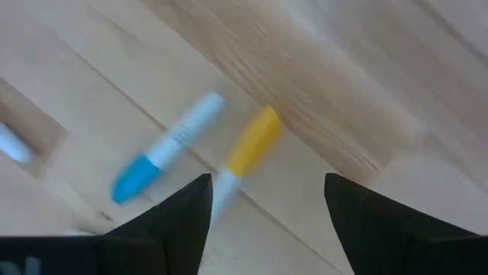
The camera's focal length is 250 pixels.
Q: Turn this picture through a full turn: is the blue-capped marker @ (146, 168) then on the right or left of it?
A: left
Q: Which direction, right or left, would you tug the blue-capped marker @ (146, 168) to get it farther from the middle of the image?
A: left
